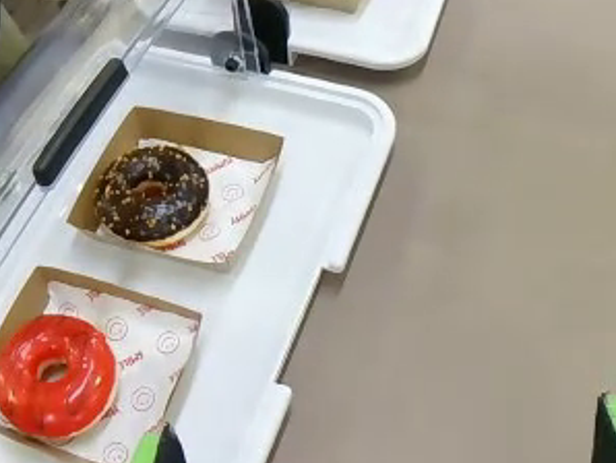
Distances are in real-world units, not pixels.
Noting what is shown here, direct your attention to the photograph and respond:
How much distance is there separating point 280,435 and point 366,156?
9.53 inches

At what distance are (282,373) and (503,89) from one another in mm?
346

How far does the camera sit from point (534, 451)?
0.496 meters

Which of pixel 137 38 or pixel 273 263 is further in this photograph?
pixel 273 263

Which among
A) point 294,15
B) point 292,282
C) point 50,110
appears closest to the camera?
point 50,110

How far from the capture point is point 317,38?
69.3 cm

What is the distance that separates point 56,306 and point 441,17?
1.550ft

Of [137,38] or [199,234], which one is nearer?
[137,38]

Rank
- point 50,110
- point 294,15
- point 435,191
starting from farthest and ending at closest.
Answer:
point 294,15 → point 435,191 → point 50,110

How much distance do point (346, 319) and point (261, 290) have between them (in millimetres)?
68

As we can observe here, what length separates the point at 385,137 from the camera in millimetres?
627

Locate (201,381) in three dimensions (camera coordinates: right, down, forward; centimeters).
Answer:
(-7.7, 10.8, 53.0)

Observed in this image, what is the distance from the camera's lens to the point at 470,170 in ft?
2.078

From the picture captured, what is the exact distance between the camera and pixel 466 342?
54.6cm

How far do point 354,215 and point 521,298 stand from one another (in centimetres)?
14.6

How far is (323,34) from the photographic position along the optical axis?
72.6cm

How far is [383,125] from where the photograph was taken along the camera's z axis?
634mm

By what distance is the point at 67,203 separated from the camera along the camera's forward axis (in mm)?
616

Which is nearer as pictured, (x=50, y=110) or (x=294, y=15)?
(x=50, y=110)

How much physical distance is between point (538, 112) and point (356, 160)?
0.600 feet

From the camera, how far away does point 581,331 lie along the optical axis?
54.6 centimetres

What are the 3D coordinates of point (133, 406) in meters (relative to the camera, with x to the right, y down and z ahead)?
(-0.125, 0.126, 0.520)

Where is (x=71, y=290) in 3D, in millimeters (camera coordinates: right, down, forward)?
(-182, 46, 559)
